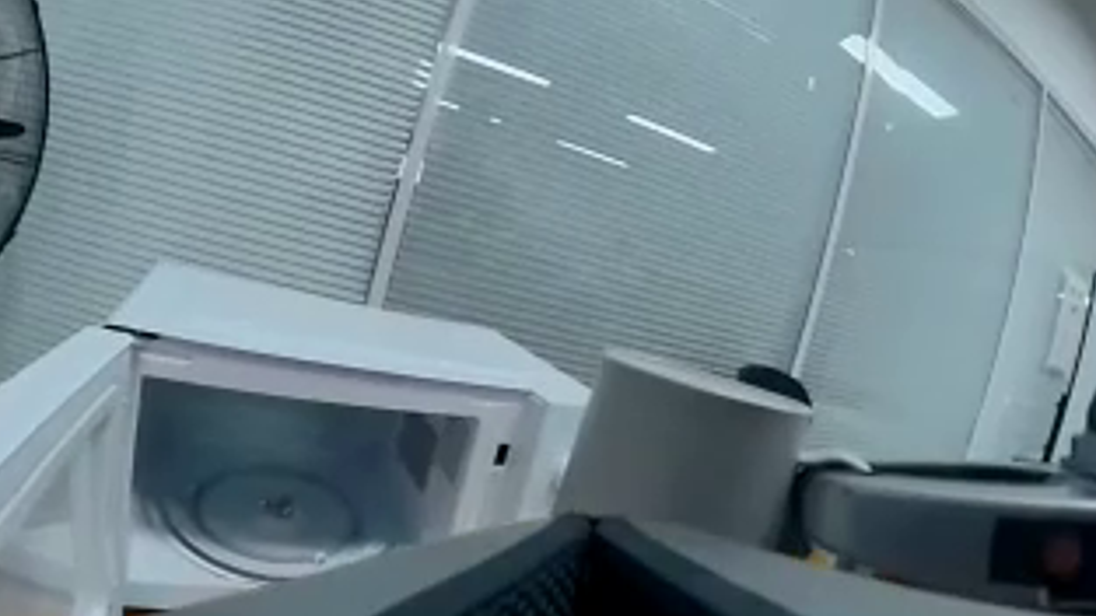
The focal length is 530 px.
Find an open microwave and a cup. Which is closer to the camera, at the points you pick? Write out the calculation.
Open microwave: pixel (313, 463), depth: about 58.3 cm
Cup: pixel (688, 442), depth: about 15.4 cm
Comparison: 15.4 < 58.3
Closer: cup
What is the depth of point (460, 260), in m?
1.07
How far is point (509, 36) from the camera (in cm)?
105.8
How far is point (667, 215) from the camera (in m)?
1.21
